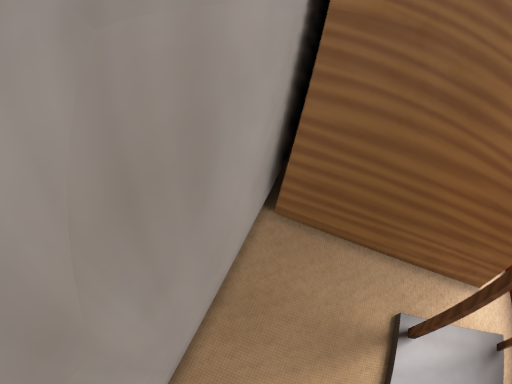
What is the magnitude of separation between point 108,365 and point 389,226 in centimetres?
73.0

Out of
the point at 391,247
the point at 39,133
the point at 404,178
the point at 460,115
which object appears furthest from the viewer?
the point at 391,247

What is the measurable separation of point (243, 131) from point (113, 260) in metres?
0.238

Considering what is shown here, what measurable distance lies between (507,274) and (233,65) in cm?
57.8

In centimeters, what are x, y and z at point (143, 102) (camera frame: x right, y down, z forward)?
(-6.6, -5.2, 12.3)

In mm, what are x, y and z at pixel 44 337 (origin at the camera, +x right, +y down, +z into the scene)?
(-125, 86, 84)

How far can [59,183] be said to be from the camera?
3.35 inches

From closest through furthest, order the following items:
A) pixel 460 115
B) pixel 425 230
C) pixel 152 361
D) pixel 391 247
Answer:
1. pixel 152 361
2. pixel 460 115
3. pixel 425 230
4. pixel 391 247

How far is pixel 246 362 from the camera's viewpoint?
46.9 cm

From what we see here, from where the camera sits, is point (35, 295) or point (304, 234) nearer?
point (35, 295)

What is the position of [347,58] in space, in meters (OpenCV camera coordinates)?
(0.183, -0.266, 0.405)

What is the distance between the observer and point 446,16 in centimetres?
25.7

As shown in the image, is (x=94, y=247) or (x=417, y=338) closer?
(x=94, y=247)

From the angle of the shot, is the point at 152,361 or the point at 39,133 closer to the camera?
the point at 39,133

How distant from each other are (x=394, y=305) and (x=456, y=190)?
38.7 cm

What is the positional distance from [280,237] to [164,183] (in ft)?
1.935

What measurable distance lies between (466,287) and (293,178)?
0.844m

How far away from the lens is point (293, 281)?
635 mm

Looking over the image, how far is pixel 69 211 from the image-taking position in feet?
0.314

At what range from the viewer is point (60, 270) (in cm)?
9.6

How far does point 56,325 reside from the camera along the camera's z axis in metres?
0.094

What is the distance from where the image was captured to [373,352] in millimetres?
497

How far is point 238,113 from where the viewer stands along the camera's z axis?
279mm
